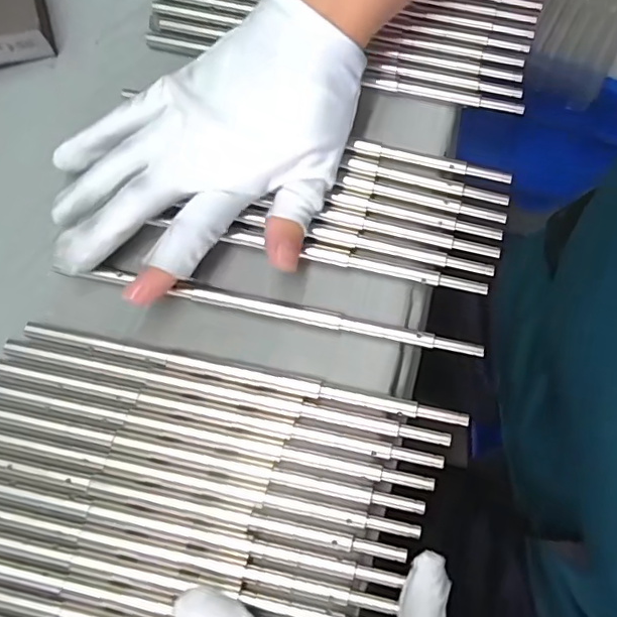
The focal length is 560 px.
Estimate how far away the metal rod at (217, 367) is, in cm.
26.2
